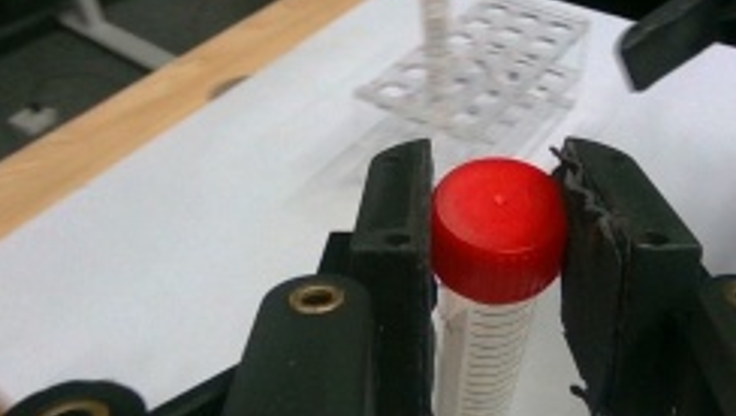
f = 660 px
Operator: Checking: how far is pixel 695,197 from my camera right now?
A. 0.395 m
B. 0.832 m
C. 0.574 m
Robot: A
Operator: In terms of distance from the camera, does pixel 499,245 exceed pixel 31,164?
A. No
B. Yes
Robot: A
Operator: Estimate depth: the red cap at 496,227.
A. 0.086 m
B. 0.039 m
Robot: A
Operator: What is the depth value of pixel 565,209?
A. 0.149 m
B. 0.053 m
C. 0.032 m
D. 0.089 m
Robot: D
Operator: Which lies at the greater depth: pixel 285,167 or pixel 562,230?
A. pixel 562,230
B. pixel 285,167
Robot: B
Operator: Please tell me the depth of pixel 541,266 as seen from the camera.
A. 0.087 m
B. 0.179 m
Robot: A
